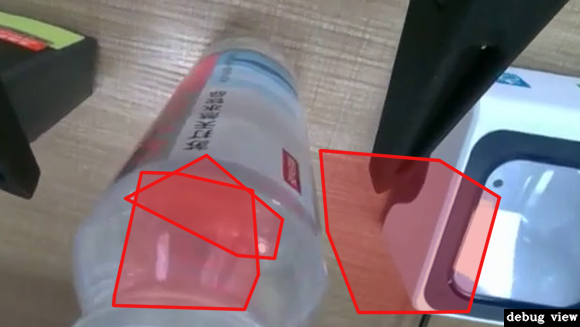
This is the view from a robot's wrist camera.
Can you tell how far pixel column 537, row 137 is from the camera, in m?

0.19

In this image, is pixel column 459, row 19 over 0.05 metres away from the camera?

yes

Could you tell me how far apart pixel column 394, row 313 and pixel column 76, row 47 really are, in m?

0.27

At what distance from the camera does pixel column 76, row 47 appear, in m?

0.21

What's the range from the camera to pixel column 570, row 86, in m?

0.22

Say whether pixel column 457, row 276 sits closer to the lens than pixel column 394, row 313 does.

yes

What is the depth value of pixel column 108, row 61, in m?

0.24

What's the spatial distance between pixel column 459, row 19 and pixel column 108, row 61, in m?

0.21

